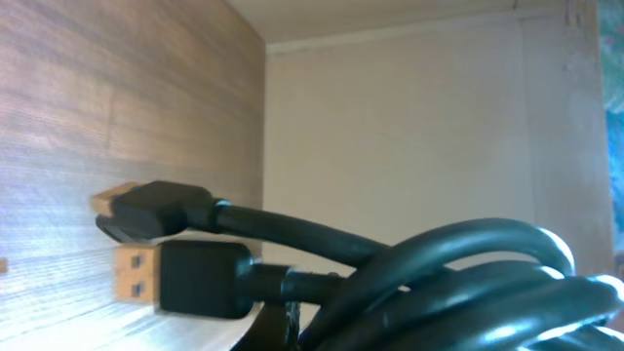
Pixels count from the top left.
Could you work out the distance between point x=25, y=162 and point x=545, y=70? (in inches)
I get 37 inches.
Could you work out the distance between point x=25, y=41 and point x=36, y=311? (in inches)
I get 12 inches.
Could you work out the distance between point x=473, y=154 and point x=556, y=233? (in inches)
I get 10 inches.
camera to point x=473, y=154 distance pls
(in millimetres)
It's 745 millimetres away.
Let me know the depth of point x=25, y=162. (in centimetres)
34 centimetres, roughly.
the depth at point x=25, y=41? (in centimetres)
It's roughly 34 centimetres from the lens.
